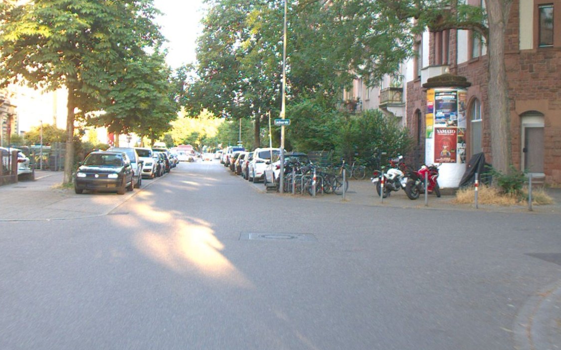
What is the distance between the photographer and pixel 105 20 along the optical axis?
29218mm

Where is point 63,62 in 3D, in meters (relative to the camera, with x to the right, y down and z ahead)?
(-7.67, -3.77, 27.95)

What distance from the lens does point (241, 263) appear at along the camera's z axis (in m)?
10.4

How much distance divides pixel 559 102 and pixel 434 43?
11.3m

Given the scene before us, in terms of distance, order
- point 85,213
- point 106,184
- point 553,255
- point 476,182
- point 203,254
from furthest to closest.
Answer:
point 106,184, point 476,182, point 85,213, point 553,255, point 203,254

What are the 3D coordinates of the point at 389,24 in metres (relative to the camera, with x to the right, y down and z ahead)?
(4.14, -5.50, 31.05)

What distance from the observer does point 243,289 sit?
341 inches

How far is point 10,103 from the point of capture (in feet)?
196

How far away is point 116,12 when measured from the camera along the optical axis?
29.6m

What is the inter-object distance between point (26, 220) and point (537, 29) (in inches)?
924

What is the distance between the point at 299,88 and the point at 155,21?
2642 cm

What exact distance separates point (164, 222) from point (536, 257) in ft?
23.8

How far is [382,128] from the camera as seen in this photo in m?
44.2

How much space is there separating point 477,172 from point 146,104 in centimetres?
2282

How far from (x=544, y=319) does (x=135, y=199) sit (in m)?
18.2

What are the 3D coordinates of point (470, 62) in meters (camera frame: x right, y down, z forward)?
(8.68, -4.91, 37.49)

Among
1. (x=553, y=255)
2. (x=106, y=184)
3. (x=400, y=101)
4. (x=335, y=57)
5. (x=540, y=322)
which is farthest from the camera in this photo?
(x=400, y=101)

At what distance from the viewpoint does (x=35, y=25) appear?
1069 inches

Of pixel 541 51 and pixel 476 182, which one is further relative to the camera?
pixel 541 51

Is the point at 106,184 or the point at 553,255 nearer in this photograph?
the point at 553,255

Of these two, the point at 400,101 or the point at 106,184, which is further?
the point at 400,101

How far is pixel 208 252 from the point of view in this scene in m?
11.4

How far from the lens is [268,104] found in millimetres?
55491
